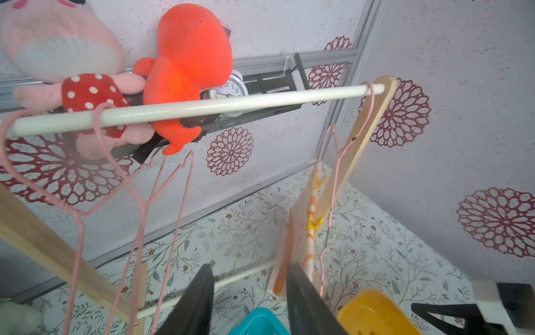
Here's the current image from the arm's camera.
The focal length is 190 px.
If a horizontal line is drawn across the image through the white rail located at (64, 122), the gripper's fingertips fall below it.
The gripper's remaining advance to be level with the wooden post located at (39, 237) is 7.8 cm.
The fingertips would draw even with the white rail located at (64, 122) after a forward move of 7.7 cm.
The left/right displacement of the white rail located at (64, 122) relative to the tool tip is 14.3 cm to the left.
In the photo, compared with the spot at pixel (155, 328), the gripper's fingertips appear higher.
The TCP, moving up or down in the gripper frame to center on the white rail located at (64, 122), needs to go 5.2 cm up.
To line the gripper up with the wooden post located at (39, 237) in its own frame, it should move 22.2 cm to the left and 6.1 cm down.
